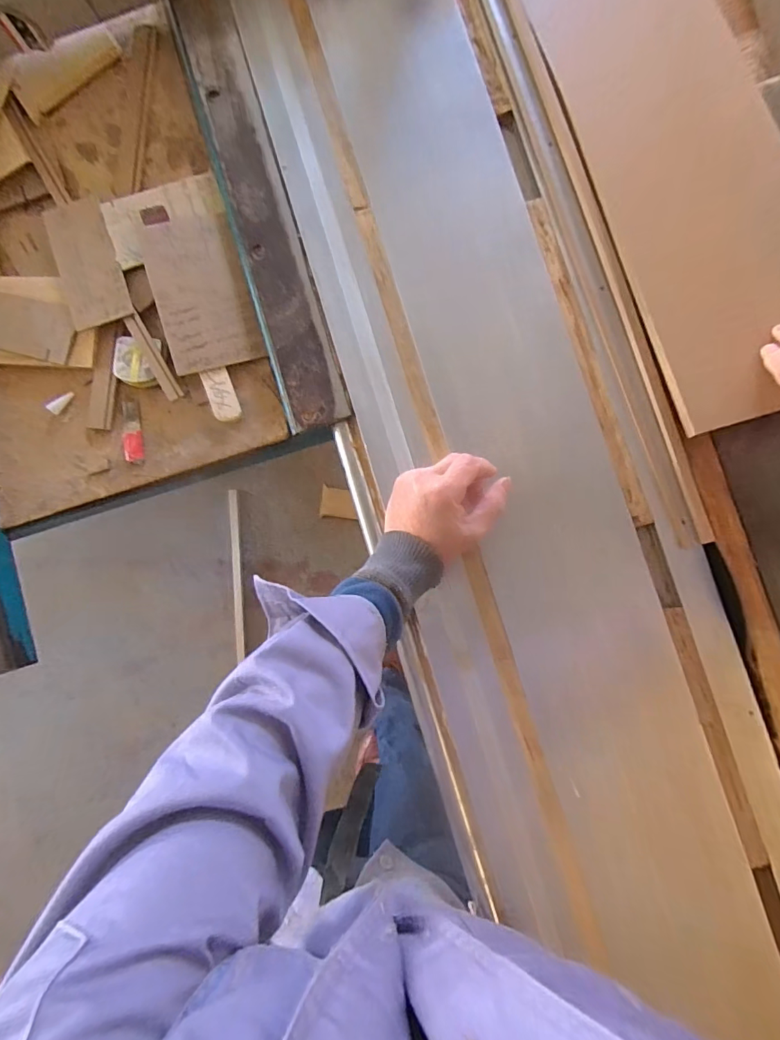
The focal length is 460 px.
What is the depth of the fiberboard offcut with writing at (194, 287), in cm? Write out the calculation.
Endpoints: (178, 217), (223, 367)
True size ≈ 17.8 cm
Size in pixels = sqrt((223 - 178)^2 + (367 - 217)^2) = 157 px
Distance = focal length * true size / size in pixels = 460 * 17.8 / 157 = 52.2 cm
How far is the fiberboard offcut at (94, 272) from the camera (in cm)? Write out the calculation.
Endpoints: (69, 203), (107, 324)
True size ≈ 14.7 cm
Size in pixels = sqrt((107 - 69)^2 + (324 - 203)^2) = 127 px
Distance = focal length * true size / size in pixels = 460 * 14.7 / 127 = 53.2 cm
